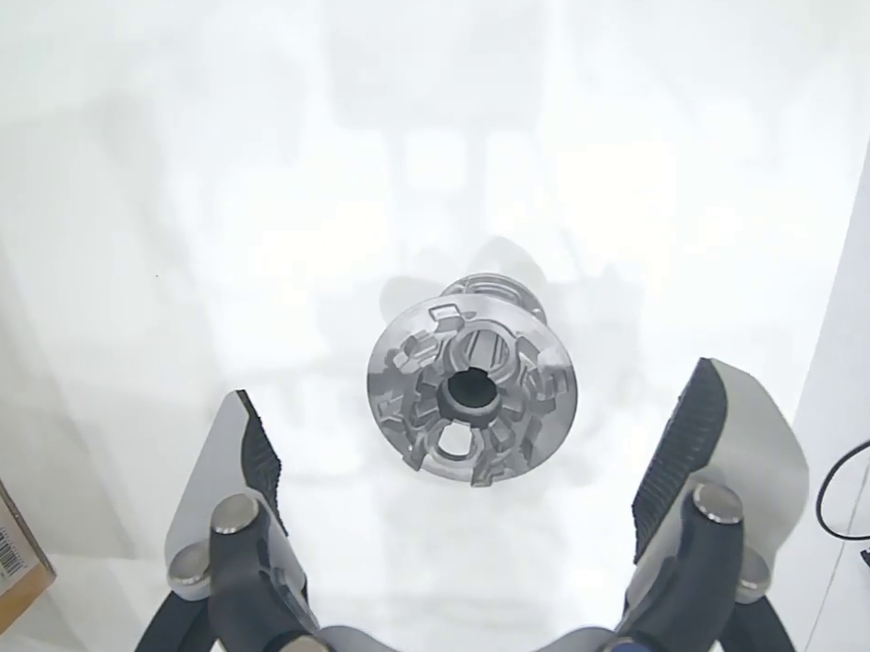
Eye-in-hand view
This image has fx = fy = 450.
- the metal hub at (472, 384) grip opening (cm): 5.2
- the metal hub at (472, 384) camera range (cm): 12.2
